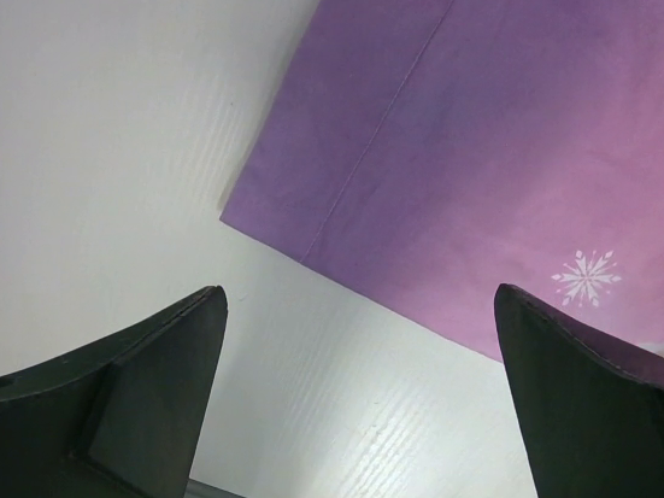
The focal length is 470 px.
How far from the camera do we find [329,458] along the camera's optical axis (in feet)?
1.04

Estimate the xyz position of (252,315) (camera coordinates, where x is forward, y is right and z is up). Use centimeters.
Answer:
(27.4, -4.5, -3.8)

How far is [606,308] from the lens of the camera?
245 mm

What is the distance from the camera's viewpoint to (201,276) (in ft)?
0.87

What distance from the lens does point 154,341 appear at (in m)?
0.10

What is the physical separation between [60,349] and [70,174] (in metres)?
0.12

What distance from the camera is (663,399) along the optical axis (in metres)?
0.06

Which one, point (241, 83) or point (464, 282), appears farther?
point (464, 282)

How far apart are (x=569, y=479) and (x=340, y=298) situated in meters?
0.17

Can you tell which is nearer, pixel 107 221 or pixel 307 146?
pixel 307 146

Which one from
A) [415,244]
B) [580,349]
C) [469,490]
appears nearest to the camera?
[580,349]

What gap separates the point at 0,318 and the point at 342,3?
0.27m

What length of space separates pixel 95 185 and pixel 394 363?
0.627 feet

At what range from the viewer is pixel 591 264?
23.6 cm

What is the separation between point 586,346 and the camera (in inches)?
3.57

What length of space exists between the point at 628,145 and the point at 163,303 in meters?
0.26

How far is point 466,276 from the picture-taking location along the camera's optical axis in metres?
0.25

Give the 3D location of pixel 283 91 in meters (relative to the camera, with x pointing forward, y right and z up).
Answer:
(0.216, -0.022, 0.073)

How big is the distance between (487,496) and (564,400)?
26.6 centimetres

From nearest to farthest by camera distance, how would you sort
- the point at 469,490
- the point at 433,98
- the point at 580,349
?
the point at 580,349 → the point at 433,98 → the point at 469,490

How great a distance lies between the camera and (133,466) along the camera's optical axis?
0.09m

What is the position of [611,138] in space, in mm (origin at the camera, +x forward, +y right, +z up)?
(208, 129, 51)
